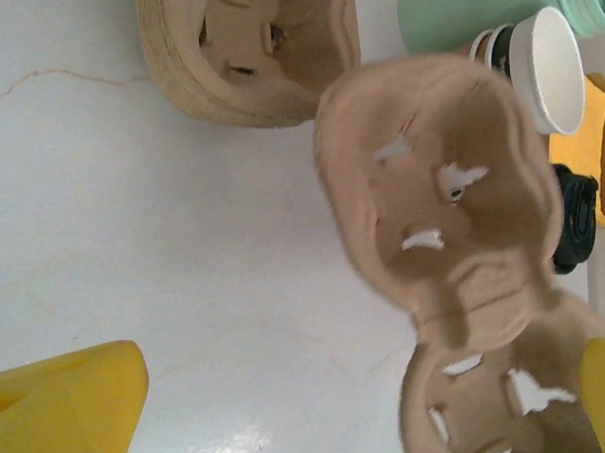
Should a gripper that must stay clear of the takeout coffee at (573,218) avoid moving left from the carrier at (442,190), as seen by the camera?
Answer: no
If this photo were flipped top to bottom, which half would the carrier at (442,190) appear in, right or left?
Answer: right
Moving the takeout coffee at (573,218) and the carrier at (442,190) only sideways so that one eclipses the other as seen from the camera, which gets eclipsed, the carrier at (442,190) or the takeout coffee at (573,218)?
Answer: the takeout coffee
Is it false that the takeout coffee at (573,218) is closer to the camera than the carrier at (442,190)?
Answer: yes
